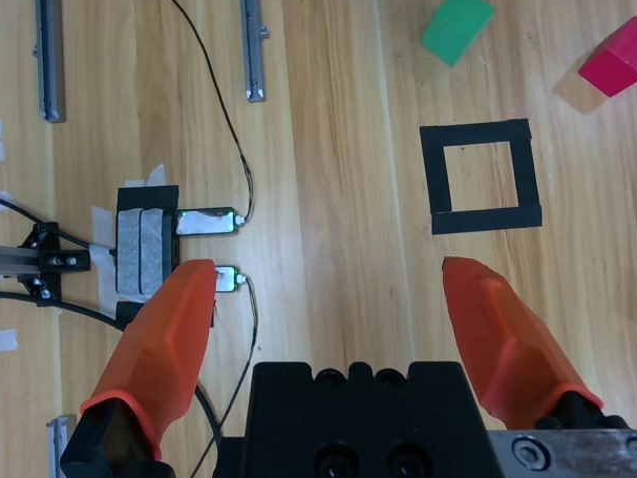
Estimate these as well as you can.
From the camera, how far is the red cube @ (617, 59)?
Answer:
about 14.0 inches
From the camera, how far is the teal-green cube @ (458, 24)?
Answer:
about 14.0 inches
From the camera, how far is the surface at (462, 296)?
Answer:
about 5.2 inches
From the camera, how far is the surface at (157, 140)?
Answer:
about 15.1 inches
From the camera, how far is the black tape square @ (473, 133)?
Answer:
about 15.2 inches
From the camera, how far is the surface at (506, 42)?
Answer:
about 15.6 inches
